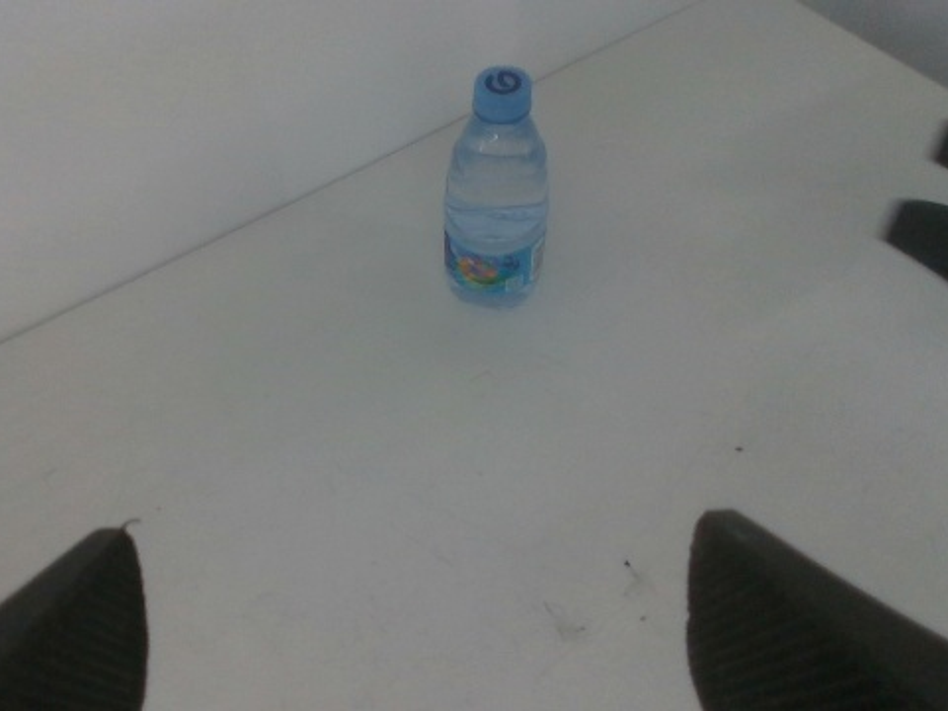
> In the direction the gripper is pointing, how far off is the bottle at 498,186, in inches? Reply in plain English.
The axial distance from the jaws to the bottle at 498,186 is 16.0 inches.
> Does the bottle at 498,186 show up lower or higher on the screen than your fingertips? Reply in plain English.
In the image, the bottle at 498,186 appears higher than the fingertips.
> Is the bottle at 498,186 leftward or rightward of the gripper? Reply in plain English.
Relative to my fingers, the bottle at 498,186 is on my right.
